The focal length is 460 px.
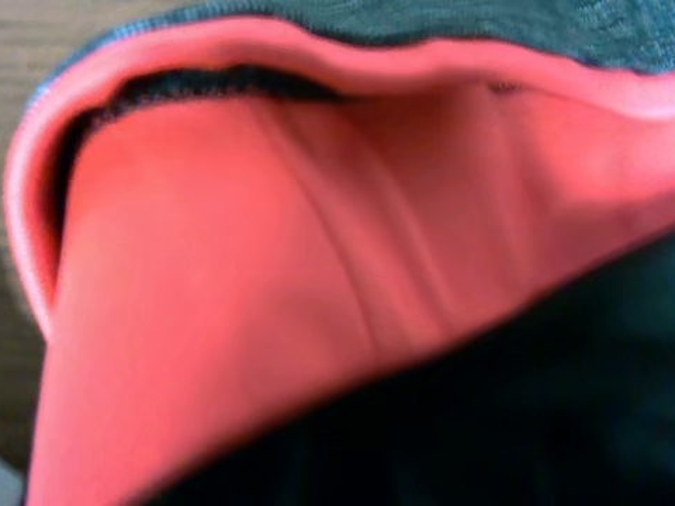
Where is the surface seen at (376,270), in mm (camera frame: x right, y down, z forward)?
(10, 5, 122)

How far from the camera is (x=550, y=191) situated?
0.415 ft

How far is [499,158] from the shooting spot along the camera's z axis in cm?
12.7

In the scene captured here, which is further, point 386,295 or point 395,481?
point 386,295

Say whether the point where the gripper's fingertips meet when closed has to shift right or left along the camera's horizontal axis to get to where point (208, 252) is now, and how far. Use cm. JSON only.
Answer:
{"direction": "left", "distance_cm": 3.3}

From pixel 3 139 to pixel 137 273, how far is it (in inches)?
2.11

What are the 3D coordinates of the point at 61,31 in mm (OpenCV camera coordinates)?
(-76, -61, 125)

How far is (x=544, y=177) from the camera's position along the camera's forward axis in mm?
126

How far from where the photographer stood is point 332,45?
12.3cm

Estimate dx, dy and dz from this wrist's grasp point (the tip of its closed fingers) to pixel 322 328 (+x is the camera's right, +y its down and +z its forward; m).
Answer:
(-0.004, -0.014, 0.023)

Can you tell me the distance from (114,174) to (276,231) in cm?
4.4

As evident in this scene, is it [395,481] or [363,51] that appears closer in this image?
[395,481]

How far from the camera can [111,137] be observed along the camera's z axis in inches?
4.79

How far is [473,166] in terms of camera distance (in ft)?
0.417

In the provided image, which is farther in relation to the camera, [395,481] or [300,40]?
[300,40]

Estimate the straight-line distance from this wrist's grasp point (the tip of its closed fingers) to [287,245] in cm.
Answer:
4.5

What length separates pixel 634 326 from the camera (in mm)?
120

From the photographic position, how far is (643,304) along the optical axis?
121 millimetres

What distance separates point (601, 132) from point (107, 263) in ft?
0.449

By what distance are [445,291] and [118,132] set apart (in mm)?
97

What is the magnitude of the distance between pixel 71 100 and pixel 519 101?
0.402 feet

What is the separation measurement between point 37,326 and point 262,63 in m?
0.089

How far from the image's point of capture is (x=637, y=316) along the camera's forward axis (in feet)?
0.396

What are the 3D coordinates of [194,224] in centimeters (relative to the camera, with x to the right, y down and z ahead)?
(-3.6, -0.7, 11.7)
